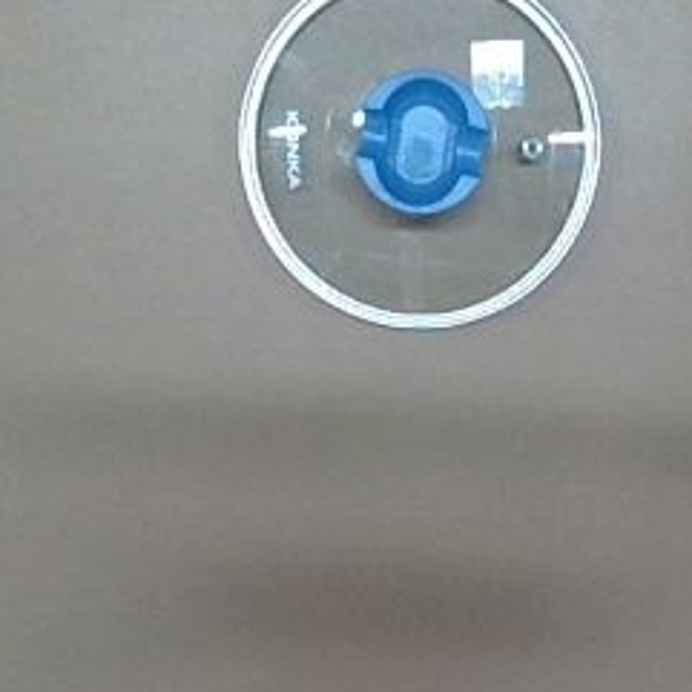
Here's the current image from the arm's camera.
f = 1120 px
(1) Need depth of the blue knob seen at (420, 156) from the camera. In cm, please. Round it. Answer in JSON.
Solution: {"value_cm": 49}
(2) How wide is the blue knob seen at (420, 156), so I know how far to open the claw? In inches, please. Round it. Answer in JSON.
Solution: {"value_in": 2}
